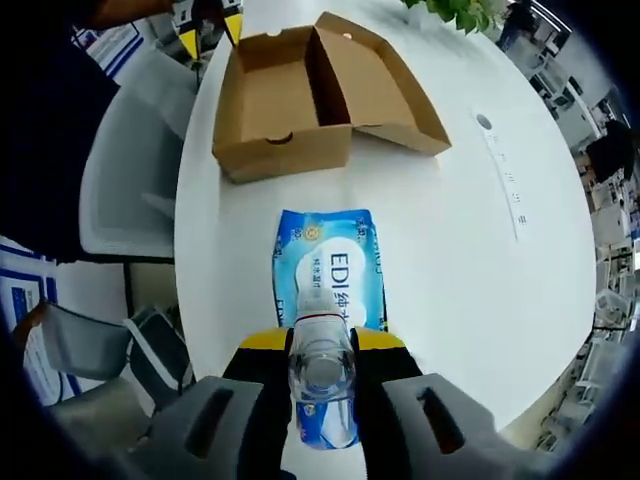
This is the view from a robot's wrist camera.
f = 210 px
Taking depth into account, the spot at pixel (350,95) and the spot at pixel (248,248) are 231 mm apart.
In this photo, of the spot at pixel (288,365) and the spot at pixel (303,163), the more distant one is the spot at pixel (303,163).
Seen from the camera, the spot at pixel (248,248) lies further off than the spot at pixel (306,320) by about 160 mm.
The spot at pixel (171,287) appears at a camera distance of 987 mm.
